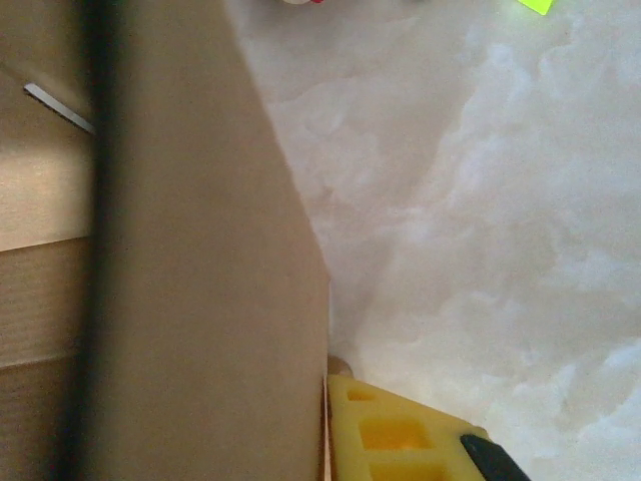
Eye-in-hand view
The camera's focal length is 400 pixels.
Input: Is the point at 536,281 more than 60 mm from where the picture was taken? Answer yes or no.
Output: yes
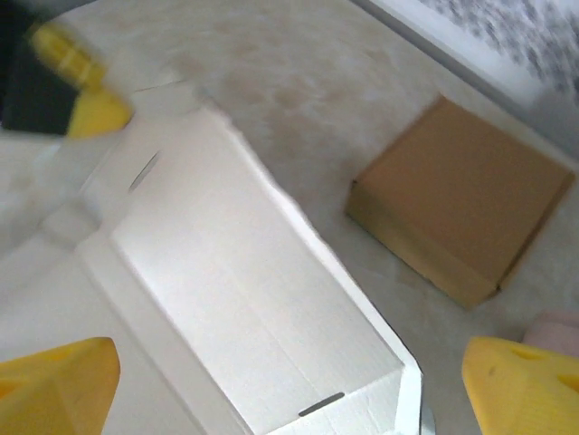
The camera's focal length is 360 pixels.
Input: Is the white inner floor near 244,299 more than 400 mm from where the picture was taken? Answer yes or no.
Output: no
